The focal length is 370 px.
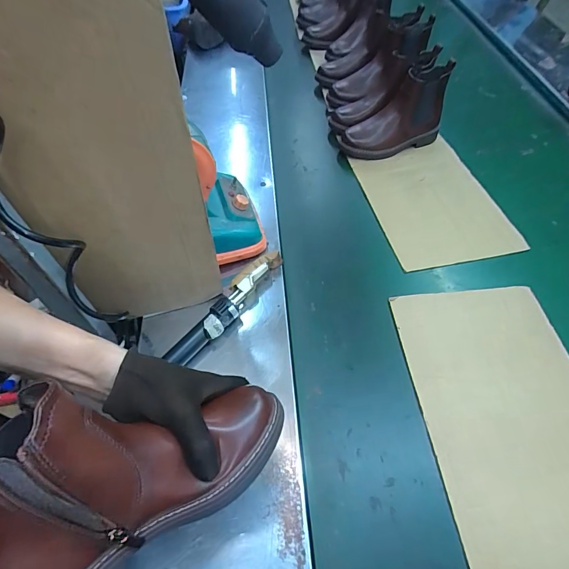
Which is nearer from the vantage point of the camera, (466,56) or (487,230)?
(487,230)

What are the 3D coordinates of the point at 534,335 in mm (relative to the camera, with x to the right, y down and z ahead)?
(394, 80, 582)

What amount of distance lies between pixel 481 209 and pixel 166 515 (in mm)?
768

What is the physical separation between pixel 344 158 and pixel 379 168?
86 mm

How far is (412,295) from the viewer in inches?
25.31

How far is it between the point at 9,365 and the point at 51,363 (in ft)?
0.102

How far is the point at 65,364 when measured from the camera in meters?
0.295

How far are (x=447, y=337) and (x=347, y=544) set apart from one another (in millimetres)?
331

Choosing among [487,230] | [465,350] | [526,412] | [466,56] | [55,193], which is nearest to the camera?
[55,193]

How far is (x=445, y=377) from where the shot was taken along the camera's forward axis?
1.824 feet

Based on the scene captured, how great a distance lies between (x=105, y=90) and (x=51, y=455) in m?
0.278

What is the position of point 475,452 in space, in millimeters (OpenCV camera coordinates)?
(258, 227, 498)

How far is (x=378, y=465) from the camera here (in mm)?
485

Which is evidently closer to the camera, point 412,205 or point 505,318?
point 505,318

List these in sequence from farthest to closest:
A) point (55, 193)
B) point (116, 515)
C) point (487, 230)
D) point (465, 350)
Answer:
point (487, 230), point (465, 350), point (55, 193), point (116, 515)

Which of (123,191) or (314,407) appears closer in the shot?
(123,191)

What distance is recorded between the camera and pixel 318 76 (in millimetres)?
1076

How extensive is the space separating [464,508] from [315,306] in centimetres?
34.3

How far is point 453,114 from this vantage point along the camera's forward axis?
3.146 feet

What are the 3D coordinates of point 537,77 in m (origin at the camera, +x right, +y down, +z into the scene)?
(0.790, -0.646, 1.153)

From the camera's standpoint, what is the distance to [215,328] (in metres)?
0.541

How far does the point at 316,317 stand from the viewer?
0.619m

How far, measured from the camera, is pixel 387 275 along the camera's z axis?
66.6cm
